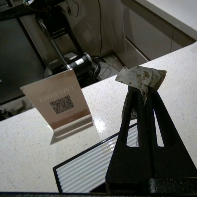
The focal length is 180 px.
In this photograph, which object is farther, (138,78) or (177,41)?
(177,41)

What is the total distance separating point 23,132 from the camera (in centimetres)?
47.7

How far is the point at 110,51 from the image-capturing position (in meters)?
1.89

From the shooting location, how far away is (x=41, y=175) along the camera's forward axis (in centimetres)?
39.4

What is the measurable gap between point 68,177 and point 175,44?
81.5 centimetres

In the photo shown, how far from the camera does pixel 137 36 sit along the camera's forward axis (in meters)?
1.21

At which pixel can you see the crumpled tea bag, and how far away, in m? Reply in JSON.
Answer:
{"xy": [141, 78], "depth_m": 0.114}

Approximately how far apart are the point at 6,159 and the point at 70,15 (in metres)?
1.32

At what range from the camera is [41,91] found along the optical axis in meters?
0.37

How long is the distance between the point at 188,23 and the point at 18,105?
5.048ft

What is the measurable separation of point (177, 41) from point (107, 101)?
1.785 ft

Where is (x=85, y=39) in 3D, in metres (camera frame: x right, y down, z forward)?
(-0.113, -0.546, 1.693)

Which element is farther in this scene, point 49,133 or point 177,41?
point 177,41

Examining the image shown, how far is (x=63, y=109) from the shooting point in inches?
16.72

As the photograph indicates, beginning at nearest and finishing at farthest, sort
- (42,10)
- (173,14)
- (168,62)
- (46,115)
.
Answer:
1. (46,115)
2. (168,62)
3. (173,14)
4. (42,10)

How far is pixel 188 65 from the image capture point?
0.52 metres

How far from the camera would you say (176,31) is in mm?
778

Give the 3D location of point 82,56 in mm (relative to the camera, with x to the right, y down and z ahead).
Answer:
(-113, -298, 1304)
